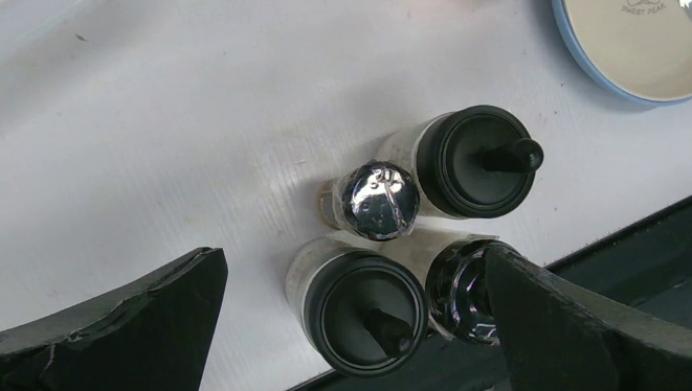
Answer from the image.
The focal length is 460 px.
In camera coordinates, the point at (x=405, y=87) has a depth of 34.7 cm.
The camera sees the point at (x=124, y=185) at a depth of 30.0 cm.
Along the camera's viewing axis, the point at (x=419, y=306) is 22.9 cm out.
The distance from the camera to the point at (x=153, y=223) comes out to 30.4 cm.
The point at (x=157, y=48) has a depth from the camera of 30.6 cm.
